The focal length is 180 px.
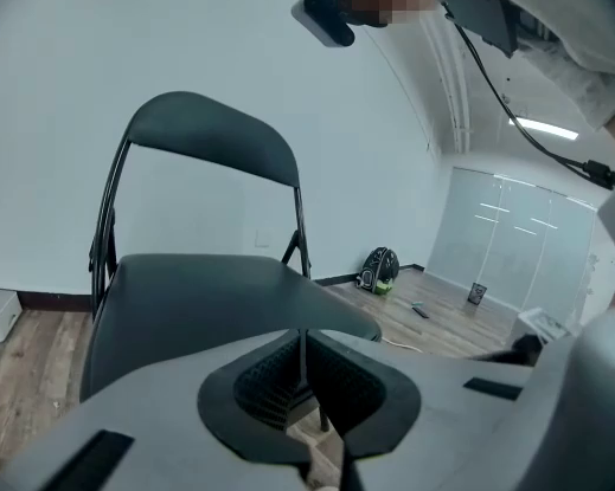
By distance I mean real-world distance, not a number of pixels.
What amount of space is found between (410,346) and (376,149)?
1.377 meters

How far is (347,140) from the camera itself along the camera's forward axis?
3.402 ft

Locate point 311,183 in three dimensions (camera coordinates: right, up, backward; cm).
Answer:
(2.1, 34.6, -96.8)

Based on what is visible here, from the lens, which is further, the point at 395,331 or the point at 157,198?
the point at 395,331

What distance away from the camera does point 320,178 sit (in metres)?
0.999

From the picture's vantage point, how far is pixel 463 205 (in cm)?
263.9

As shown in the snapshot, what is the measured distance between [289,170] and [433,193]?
3.261 m

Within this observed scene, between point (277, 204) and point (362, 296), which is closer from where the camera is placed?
point (277, 204)

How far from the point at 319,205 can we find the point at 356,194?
0.376 m

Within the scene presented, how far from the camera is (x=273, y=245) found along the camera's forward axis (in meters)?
0.923

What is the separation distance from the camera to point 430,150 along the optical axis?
2177 mm

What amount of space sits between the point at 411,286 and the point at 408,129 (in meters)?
1.743

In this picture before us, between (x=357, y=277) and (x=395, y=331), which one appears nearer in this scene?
(x=395, y=331)

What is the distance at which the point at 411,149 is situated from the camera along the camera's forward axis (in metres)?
1.717

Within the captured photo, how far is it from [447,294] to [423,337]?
1542 mm

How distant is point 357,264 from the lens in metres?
1.615

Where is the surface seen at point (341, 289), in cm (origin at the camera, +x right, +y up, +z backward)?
(27.1, -34.6, -137.4)

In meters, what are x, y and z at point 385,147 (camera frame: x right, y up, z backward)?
(0.672, 0.839, -1.349)

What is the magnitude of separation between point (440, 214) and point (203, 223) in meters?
3.699

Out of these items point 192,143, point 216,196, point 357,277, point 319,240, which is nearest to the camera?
point 192,143

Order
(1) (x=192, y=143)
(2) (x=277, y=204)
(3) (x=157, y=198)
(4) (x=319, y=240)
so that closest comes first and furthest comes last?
1. (1) (x=192, y=143)
2. (3) (x=157, y=198)
3. (2) (x=277, y=204)
4. (4) (x=319, y=240)

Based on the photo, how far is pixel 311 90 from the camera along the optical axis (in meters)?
0.750

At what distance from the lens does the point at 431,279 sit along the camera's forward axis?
8.326 ft
